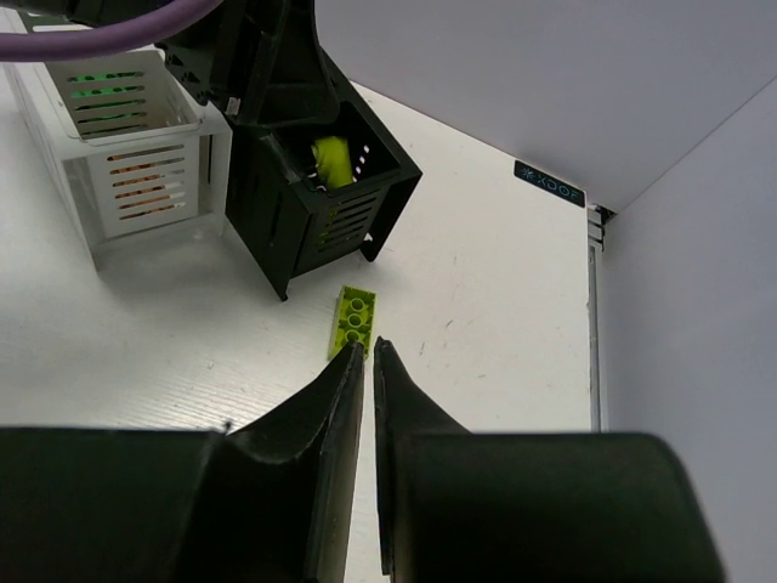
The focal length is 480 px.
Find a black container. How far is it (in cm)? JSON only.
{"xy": [295, 225], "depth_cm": 34.2}
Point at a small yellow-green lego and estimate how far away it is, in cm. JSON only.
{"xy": [330, 151], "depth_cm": 39.6}
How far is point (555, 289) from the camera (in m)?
0.55
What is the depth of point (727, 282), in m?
0.45
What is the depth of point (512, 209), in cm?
59.0
